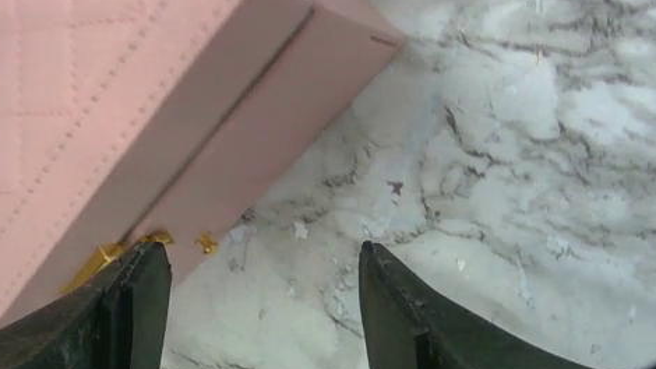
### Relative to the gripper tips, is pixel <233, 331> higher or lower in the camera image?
Lower.

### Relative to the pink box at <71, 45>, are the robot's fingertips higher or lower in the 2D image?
Lower.

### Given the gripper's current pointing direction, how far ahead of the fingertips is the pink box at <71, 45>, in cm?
5.1 cm.

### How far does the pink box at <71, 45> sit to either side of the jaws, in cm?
Left: 5.2 cm.

